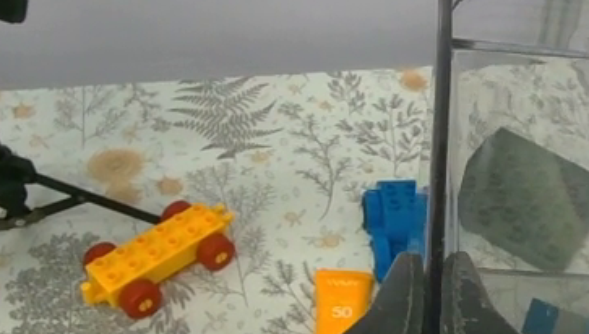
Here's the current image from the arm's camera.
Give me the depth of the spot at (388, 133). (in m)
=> 0.670 m
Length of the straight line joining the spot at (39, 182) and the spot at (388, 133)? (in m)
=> 0.298 m
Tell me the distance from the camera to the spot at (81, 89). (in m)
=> 0.722 m
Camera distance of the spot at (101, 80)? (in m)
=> 0.786 m
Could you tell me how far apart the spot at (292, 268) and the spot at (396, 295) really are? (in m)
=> 0.445 m
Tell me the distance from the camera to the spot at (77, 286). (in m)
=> 0.547 m
